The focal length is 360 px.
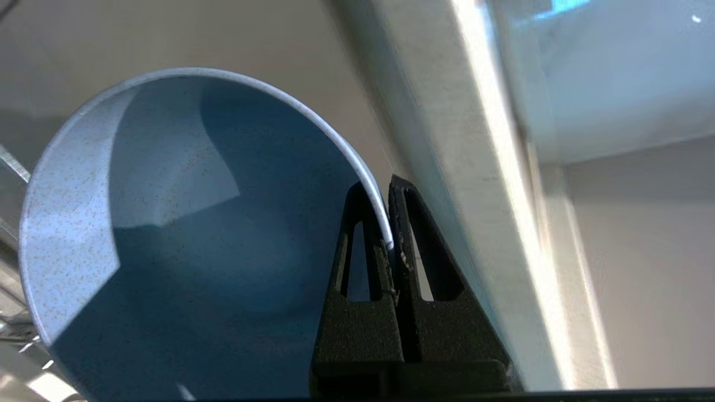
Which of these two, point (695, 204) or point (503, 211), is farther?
point (695, 204)

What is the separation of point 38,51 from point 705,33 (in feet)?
2.970

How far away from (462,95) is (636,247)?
0.512 meters

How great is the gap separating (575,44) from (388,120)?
587 millimetres

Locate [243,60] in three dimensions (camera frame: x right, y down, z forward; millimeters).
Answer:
(-77, -101, 246)

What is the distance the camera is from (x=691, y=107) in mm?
666

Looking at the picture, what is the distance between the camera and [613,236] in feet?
1.859

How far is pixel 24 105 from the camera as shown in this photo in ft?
1.062

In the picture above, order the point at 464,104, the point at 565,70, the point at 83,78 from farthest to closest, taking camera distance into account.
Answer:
1. the point at 565,70
2. the point at 83,78
3. the point at 464,104

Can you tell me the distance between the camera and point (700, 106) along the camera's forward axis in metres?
0.661

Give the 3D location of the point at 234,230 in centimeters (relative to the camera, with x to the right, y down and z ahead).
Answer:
(-5.9, 1.1, 17.4)

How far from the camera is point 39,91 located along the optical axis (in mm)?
308

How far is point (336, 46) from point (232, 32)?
71mm

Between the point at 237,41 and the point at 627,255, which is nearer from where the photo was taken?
the point at 237,41

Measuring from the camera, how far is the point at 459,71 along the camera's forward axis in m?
0.191

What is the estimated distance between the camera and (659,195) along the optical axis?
1.920 feet

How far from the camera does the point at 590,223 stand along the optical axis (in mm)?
604

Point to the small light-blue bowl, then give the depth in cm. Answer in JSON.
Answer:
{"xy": [167, 224], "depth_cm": 17.1}
